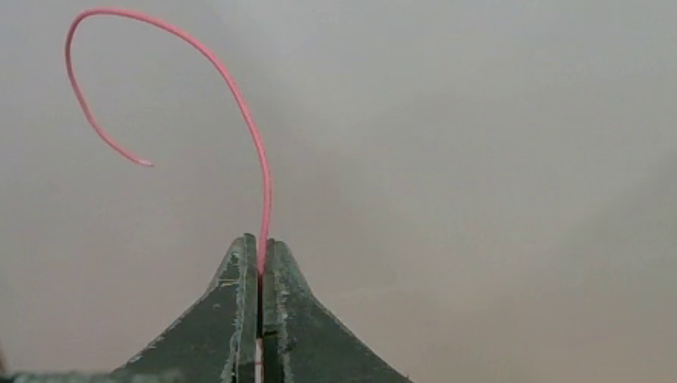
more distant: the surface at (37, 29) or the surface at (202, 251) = surface at (202, 251)
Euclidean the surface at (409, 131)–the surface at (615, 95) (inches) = 7.0
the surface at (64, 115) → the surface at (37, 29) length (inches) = 2.6
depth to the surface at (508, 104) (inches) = 21.9
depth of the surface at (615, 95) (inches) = 22.7
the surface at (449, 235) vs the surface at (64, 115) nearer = surface at (64, 115)
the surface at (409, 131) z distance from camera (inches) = 21.6
